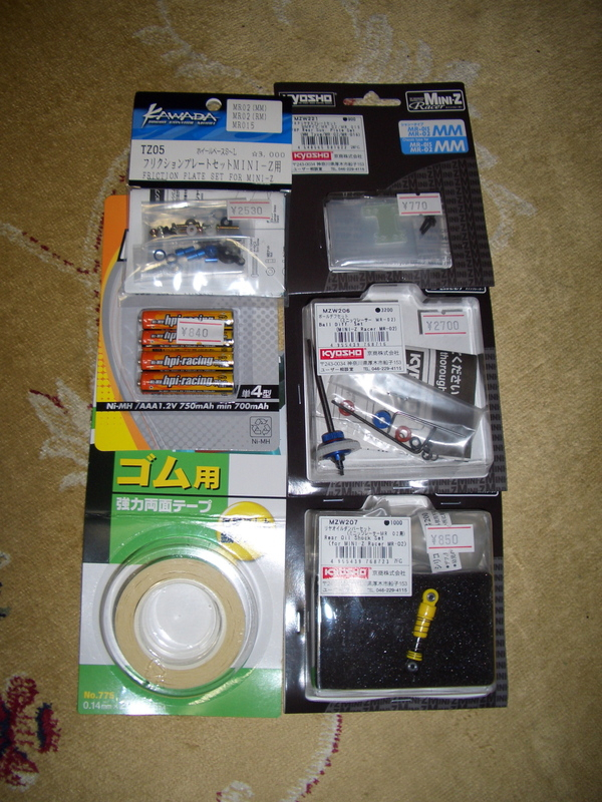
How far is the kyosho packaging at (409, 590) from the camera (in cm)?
36.9
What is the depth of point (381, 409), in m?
0.376
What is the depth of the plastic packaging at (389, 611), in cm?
36.7
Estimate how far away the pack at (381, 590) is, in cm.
36.9
